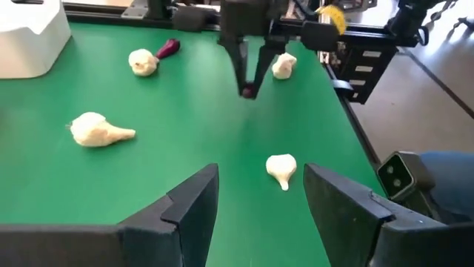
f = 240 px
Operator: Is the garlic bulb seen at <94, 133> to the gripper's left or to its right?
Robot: Going by the photo, left.
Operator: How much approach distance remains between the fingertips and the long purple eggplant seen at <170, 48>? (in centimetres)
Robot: Looks like 40.3 cm.
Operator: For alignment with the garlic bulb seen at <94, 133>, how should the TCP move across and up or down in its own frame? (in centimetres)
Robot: It's 18.5 cm to the left and 3.9 cm down.
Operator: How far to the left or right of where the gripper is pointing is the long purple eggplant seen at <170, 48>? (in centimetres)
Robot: Close to 14.6 cm to the left.
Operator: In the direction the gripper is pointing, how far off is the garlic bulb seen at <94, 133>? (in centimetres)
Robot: 17.5 cm along the approach axis.
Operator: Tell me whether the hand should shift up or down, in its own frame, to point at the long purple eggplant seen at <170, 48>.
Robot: The gripper should go up.
